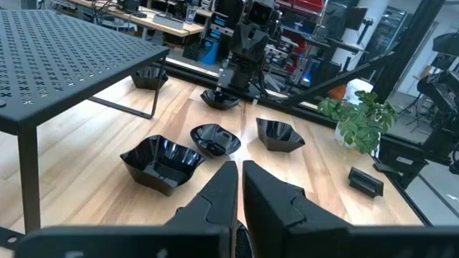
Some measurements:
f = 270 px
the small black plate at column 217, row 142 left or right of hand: Left
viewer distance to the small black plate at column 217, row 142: 17.4 inches
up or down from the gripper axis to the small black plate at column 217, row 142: Down
